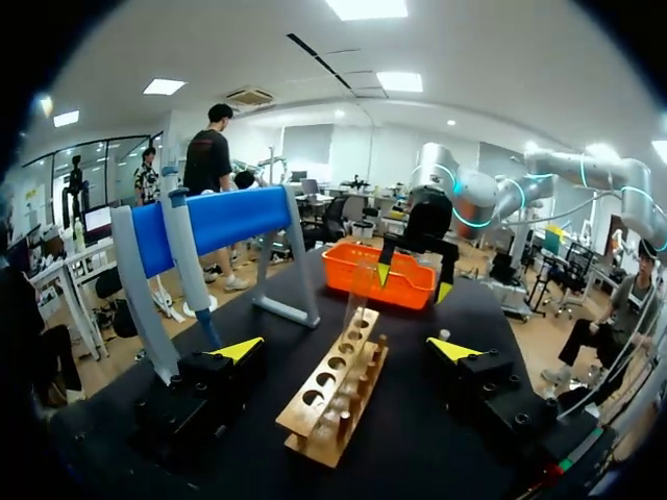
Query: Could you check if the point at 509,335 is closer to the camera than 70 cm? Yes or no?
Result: yes
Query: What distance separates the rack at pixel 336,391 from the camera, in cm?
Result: ~21.0 cm
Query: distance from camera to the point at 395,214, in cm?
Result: ~182.1 cm
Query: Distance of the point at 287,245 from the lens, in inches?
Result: ~108.0 in
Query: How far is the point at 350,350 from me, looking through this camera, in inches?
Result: ~11.1 in
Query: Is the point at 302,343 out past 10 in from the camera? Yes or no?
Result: yes
